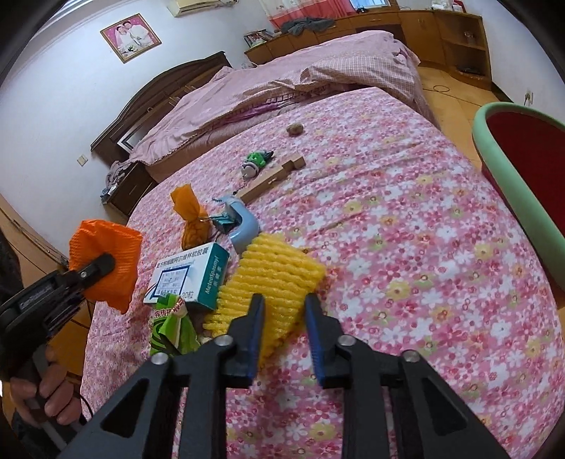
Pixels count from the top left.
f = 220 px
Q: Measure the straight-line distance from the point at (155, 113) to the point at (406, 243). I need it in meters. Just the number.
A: 2.391
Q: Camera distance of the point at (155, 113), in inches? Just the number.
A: 62.5
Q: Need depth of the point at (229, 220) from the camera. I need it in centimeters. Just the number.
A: 19.8
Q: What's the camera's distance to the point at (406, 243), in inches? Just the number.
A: 4.5
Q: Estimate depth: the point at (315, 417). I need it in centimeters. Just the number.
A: 8.4
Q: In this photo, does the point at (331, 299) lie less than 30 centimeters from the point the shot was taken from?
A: Yes.
